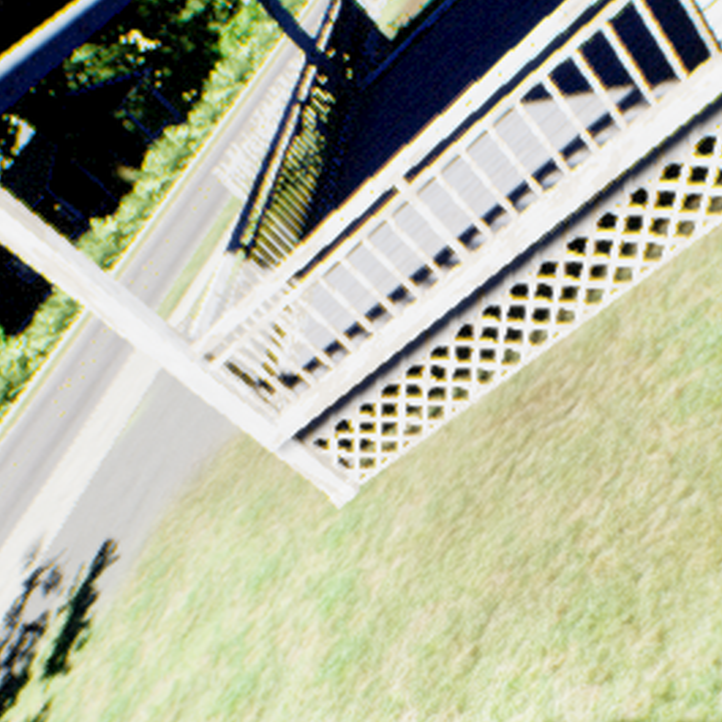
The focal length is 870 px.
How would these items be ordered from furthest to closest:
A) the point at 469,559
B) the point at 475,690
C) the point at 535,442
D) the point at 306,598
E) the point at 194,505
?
the point at 194,505 → the point at 306,598 → the point at 535,442 → the point at 469,559 → the point at 475,690

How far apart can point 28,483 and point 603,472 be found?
756 inches

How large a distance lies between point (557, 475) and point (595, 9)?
19.4 ft

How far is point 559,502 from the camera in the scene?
6.10 metres

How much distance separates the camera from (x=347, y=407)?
8342 millimetres

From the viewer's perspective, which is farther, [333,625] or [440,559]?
[333,625]

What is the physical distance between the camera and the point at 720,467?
201 inches

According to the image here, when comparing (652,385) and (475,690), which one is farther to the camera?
(652,385)

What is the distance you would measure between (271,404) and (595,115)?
13.0ft

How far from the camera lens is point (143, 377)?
20.5m

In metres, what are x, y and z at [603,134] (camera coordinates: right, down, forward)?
(2.05, -1.80, 7.51)

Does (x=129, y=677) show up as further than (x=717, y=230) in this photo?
Yes

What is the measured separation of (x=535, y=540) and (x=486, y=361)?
284cm

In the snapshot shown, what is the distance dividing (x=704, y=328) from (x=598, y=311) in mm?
1410

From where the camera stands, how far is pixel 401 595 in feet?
22.4

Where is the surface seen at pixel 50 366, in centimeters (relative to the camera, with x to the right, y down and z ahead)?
(-1061, 61, 3394)

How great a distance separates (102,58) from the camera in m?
73.1

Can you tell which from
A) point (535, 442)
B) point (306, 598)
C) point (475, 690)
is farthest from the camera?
point (306, 598)

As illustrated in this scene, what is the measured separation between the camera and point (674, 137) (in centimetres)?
683

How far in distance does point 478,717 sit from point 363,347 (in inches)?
146

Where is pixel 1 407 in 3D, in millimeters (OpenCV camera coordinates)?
(-12492, 2077, 34322)

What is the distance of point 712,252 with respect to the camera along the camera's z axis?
6862mm

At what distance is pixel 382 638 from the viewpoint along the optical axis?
6607 millimetres
